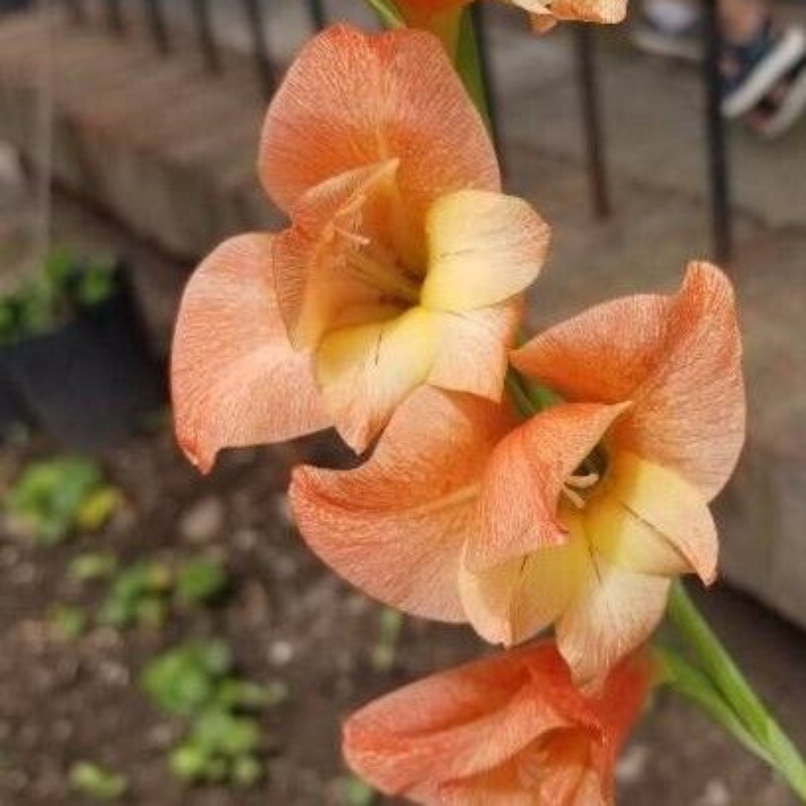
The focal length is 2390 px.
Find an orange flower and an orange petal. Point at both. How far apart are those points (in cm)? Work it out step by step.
Orange flower: at (552, 483), depth ≈ 48.3 cm
Orange petal: at (238, 358), depth ≈ 50.9 cm
Gap in the image plane ≈ 7.1 cm
Depth gap = 50.9 − 48.3 = 2.6 cm
Total distance = √(gap in the image plane² + depth gap²) = √(7.1² + 2.6²) = 7.6 cm
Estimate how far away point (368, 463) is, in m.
0.495
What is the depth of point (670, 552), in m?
0.499
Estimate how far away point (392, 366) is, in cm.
49.6
